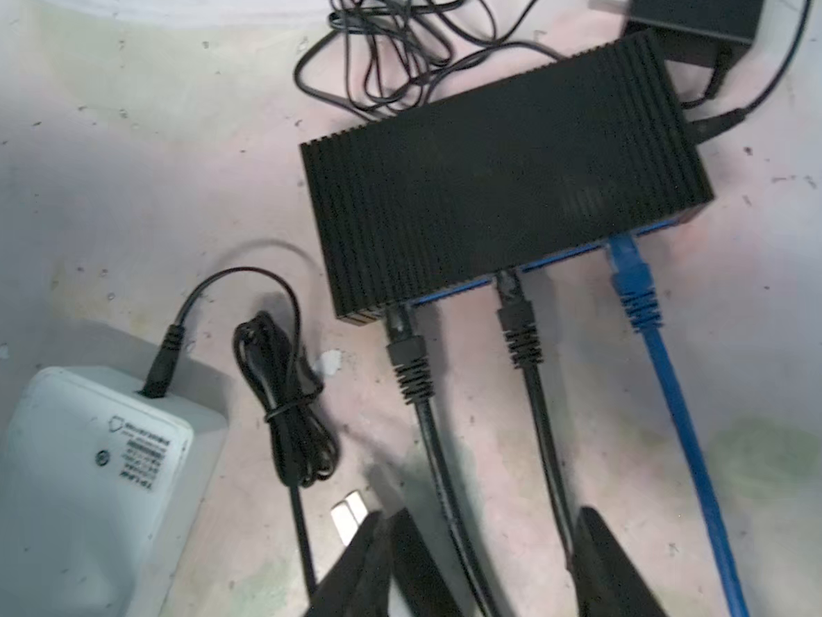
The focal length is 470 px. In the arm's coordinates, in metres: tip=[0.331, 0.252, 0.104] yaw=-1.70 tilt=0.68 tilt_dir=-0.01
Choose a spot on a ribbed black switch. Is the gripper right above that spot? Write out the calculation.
Ribbed black switch: pixel (504, 176)
Spot straight below the gripper: (492, 457)
Offset right in the picture ≈ 0.007 m
Offset up in the picture ≈ 0.096 m
Picture right, in the arm's axes = (cos(yaw), sin(yaw)) = (cos(-1.70), sin(-1.70)) = (-0.129, -0.992)
Picture up, in the arm's axes = (-sin(yaw), cos(yaw)) = (0.992, -0.129)
Move = offset right · picture right + offset up · picture up = 0.007 · (-0.129, -0.992) + 0.096 · (0.992, -0.129) = (0.094, -0.019) m
New position = tip + move = (0.331, 0.252) + (0.094, -0.019) = (0.425, 0.233) m
Distance to move = √(0.094² + (-0.019)²) = 0.096 m
Lined up (within 0.02 m)? 0.096 ≥ 0.02, so no
